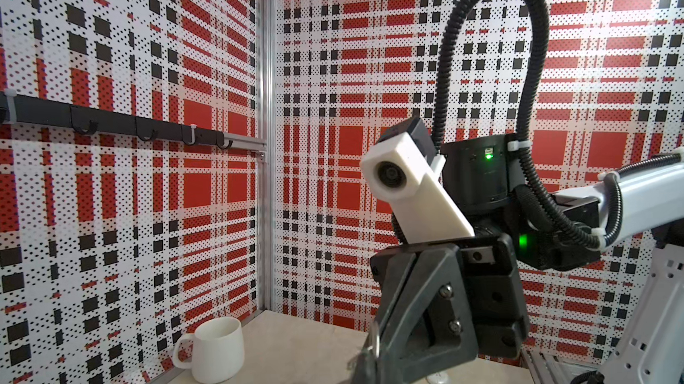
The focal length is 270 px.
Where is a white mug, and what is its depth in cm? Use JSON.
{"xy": [218, 342], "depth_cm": 51.6}
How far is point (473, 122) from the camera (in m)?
0.65
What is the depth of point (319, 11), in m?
0.71
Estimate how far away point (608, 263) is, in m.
0.61
